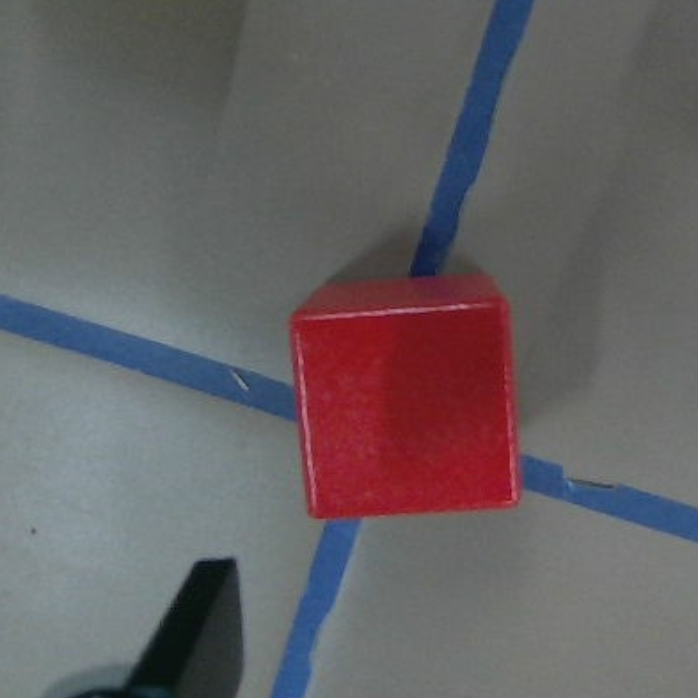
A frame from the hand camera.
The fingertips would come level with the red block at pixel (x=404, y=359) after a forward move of 26 millimeters.
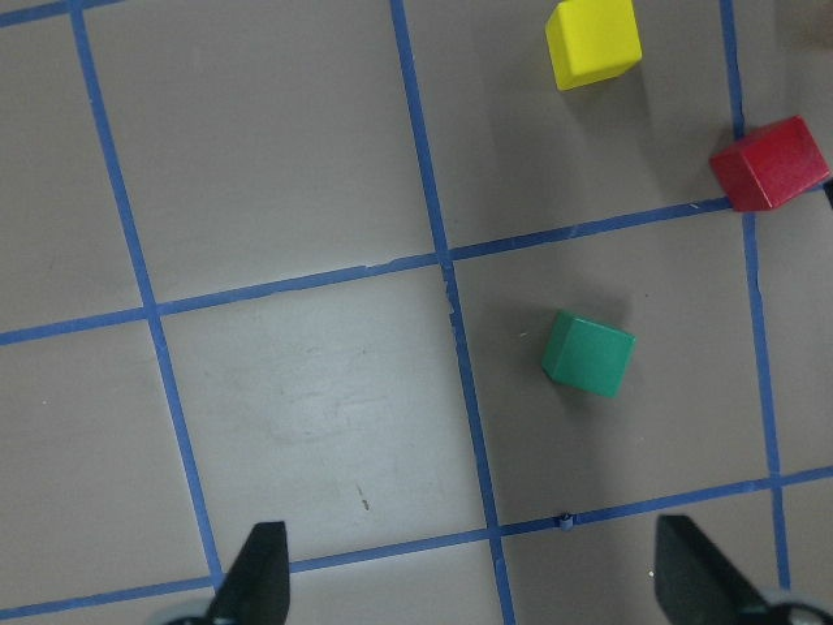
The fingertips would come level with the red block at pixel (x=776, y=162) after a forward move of 272 millimeters.
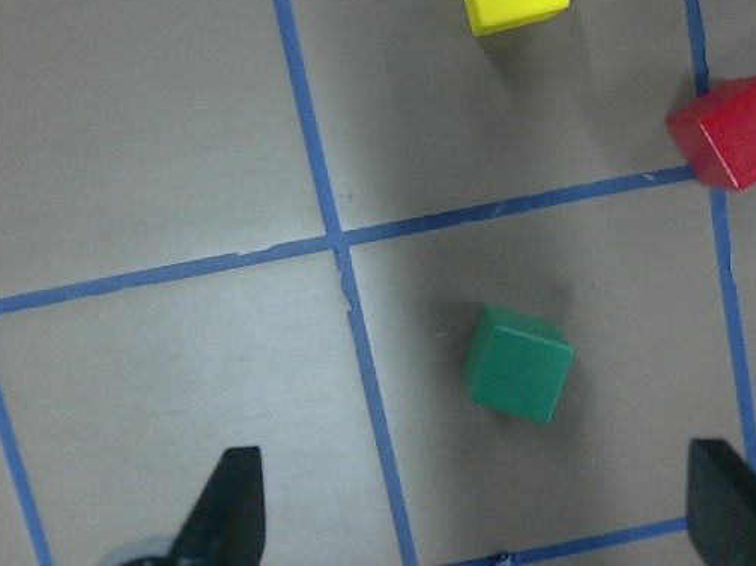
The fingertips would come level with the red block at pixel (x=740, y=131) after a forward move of 231 millimeters.
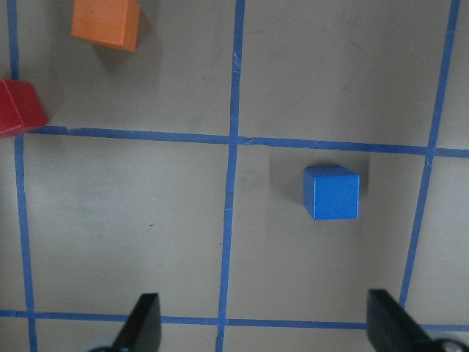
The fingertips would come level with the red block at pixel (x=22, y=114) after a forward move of 190 millimeters.
